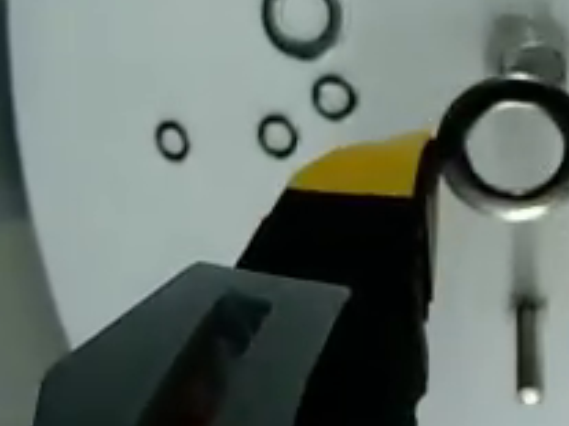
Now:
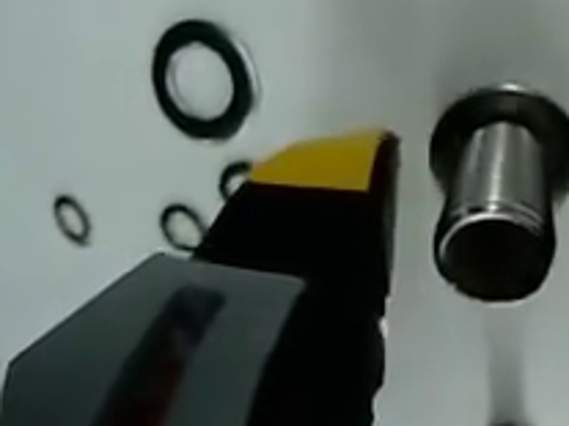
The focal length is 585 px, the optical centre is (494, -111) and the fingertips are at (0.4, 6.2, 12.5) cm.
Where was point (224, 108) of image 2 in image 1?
[320, 34]
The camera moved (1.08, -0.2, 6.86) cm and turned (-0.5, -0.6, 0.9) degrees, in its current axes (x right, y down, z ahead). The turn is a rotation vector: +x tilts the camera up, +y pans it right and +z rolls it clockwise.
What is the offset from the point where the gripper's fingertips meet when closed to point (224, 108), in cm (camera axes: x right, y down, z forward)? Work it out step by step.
Match in image 1: (320, 34)
Lens distortion: too large to triangulate
Depth by eye: about 14.1 cm
Right of the camera: about -7.5 cm
Down from the camera: about 6.1 cm
From the fingertips = (right, down, depth) - fingertips = (-7.5, 6.1, 14.1) - (0.4, 6.2, 12.5) = (-7.9, -0.1, 1.6) cm
Is that point where the fingertips would close? no
